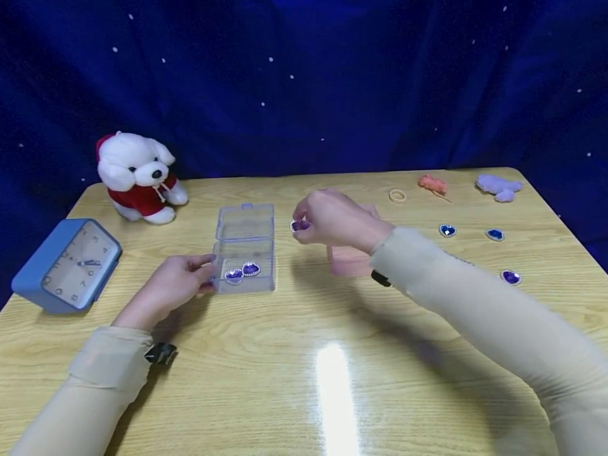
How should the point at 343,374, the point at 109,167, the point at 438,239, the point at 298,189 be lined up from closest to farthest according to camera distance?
the point at 343,374 → the point at 109,167 → the point at 438,239 → the point at 298,189

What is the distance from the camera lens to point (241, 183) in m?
0.728

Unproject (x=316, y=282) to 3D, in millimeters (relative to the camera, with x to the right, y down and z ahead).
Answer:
(22, 100, 530)

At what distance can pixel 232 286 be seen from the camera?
530 millimetres

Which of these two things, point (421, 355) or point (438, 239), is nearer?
point (421, 355)

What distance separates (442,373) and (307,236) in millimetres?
274

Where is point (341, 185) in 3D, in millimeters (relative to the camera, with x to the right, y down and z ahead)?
(83, -107, 707)

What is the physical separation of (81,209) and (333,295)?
551 millimetres

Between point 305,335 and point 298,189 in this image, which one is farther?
point 298,189

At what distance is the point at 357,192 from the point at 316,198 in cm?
30.6

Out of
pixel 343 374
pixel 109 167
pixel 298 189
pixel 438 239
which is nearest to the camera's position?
pixel 343 374

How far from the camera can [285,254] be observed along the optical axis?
580mm

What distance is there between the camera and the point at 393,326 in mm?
465

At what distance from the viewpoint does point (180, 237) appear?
0.621 m

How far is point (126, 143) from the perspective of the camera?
1.750ft

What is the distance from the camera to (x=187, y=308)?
0.503m

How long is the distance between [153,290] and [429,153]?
62.3cm

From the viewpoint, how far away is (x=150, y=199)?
609 mm

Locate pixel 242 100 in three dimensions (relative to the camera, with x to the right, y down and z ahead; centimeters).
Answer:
(-10.6, -24.7, 55.9)

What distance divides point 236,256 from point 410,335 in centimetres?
32.4

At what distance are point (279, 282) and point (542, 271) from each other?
17.71 inches

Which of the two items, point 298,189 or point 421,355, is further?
point 298,189

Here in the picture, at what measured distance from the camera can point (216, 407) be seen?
40.8cm
